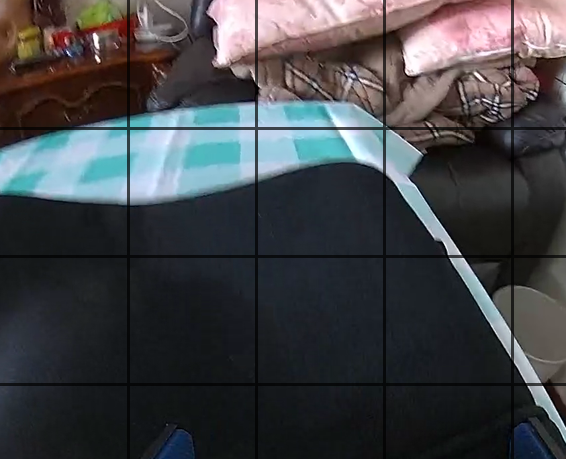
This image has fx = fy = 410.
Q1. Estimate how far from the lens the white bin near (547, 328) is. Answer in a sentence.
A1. The distance from the camera to the white bin near (547, 328) is 83.5cm.

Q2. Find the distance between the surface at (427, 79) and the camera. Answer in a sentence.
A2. The surface at (427, 79) has a depth from the camera of 71.7cm.

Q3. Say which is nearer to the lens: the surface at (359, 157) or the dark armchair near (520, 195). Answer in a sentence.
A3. Comparing the surface at (359, 157) and the dark armchair near (520, 195), the smaller distance from the camera belongs to the surface at (359, 157).

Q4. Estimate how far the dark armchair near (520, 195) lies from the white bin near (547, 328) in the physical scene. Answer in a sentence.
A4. The distance from the white bin near (547, 328) to the dark armchair near (520, 195) is 35.2cm.

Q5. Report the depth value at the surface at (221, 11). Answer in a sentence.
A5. The range from the camera to the surface at (221, 11) is 79.7cm.

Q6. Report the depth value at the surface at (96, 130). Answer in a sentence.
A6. The surface at (96, 130) has a depth from the camera of 50.6cm.

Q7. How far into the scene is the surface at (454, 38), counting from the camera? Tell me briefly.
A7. The surface at (454, 38) sits 67.0cm from the camera.

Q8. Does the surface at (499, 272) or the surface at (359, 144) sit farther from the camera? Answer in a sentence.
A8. For the surface at (499, 272) versus the surface at (359, 144), the deeper object is the surface at (499, 272).

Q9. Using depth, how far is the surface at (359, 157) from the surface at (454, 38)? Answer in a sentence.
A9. A straight line from the surface at (359, 157) to the surface at (454, 38) would be 44.3cm long.

